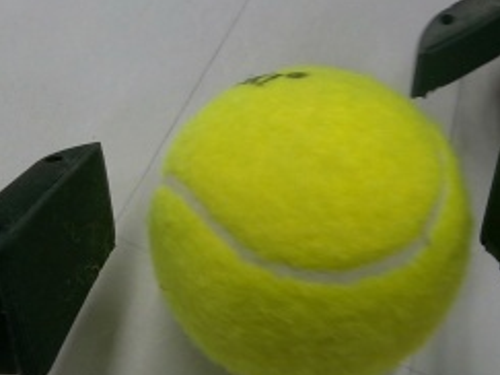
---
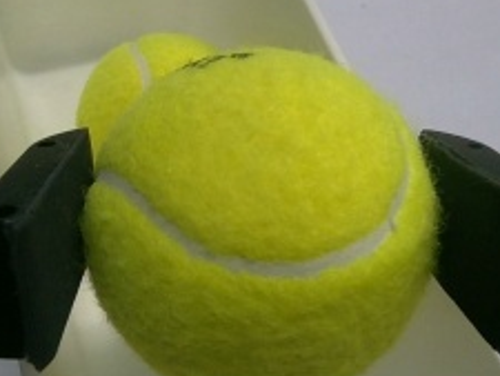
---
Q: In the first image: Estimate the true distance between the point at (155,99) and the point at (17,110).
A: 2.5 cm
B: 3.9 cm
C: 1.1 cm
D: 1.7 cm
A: B
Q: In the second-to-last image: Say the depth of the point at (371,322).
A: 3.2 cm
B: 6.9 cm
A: B
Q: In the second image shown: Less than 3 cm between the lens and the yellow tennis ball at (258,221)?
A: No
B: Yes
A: A
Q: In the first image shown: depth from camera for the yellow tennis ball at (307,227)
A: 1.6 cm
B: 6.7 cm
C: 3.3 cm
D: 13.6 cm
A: B
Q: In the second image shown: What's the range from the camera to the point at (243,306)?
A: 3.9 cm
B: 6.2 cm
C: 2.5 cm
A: B
